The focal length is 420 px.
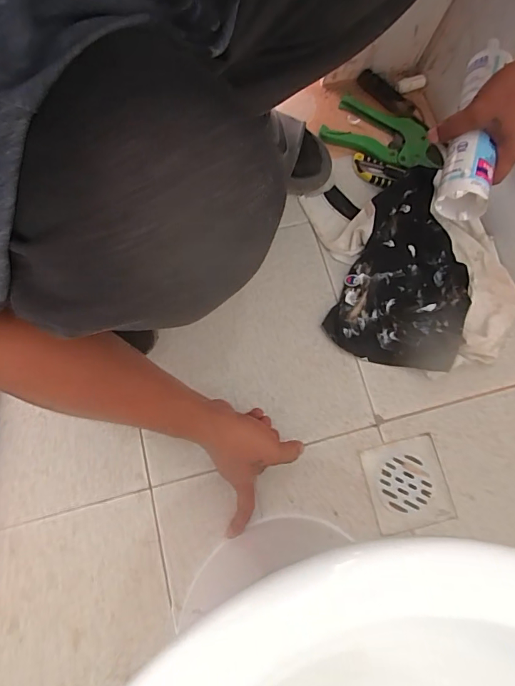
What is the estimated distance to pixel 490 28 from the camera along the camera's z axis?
20.15 inches

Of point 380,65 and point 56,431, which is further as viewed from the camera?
point 380,65

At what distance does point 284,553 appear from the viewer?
529 millimetres

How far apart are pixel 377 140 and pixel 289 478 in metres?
0.52

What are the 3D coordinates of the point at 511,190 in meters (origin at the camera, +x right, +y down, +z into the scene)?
(0.345, -0.210, 0.564)

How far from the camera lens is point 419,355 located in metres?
0.57

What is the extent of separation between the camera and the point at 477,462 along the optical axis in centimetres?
57.3

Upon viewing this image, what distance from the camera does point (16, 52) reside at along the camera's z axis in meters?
0.17

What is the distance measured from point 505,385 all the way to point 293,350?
293 mm

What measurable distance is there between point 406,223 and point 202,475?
0.44 metres

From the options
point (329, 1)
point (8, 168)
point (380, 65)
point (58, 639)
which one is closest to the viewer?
point (8, 168)

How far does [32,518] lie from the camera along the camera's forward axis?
1.670ft

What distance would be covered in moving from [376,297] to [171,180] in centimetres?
46.4

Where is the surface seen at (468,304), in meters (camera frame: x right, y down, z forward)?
(0.278, -0.054, 0.564)

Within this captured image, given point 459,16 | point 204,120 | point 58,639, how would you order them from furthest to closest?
point 459,16 → point 58,639 → point 204,120

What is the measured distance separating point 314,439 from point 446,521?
184 mm

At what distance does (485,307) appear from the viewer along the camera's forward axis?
57.9 centimetres

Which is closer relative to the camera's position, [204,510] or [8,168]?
[8,168]

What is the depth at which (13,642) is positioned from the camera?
490 mm

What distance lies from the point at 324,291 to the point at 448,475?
0.28 meters

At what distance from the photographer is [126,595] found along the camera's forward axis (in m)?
0.51

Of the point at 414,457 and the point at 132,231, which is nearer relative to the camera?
the point at 132,231

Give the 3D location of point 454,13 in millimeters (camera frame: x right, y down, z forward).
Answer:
(283, -473, 562)
